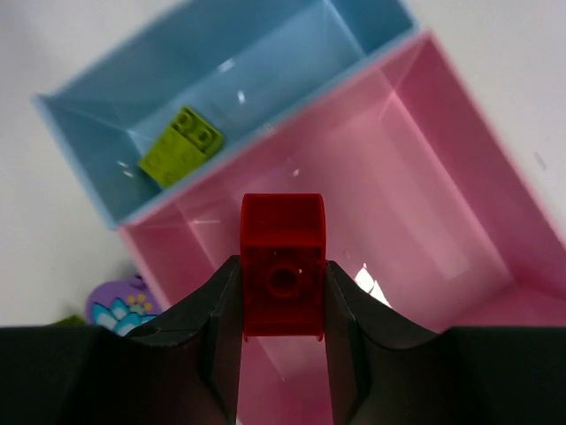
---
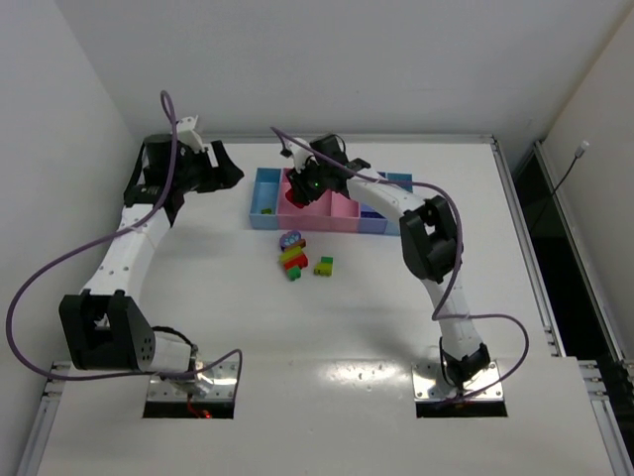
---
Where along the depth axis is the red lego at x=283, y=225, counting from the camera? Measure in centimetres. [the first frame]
13.8 cm.
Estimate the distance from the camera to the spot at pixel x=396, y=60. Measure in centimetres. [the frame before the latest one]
15.5 cm.
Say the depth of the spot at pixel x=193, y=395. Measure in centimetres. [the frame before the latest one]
6.2 cm.
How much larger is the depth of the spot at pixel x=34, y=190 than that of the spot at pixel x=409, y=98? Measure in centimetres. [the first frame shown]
4.3 cm.
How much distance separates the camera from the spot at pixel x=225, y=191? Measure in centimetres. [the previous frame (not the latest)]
20.6 cm.
